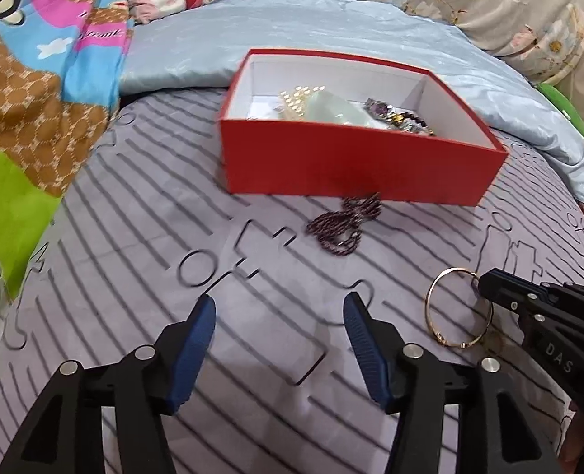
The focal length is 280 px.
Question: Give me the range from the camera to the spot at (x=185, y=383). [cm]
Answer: 7

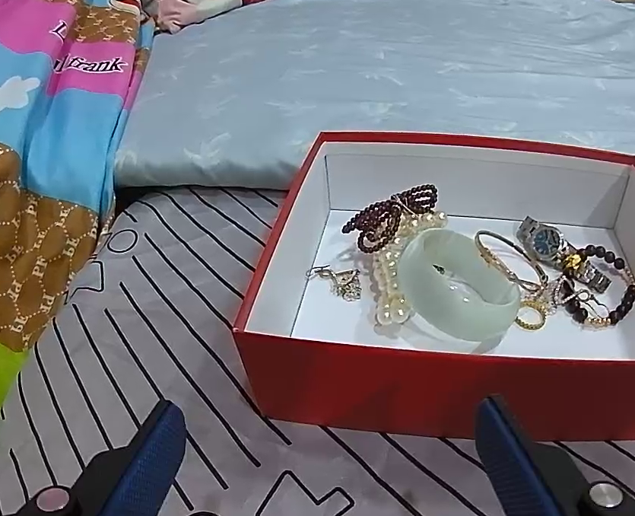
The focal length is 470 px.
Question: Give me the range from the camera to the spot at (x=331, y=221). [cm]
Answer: 34

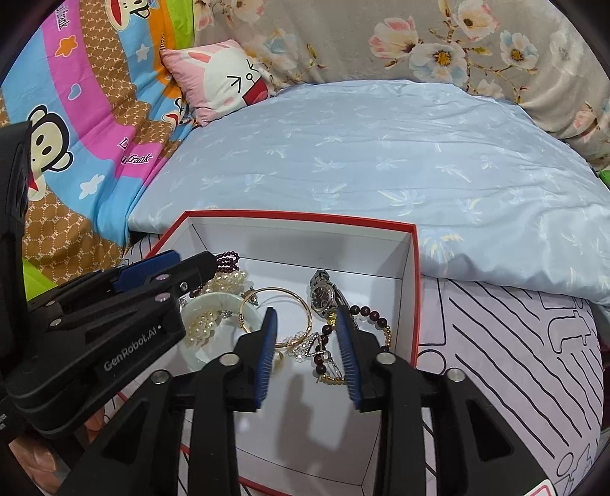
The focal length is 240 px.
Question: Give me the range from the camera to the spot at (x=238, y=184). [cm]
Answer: 30

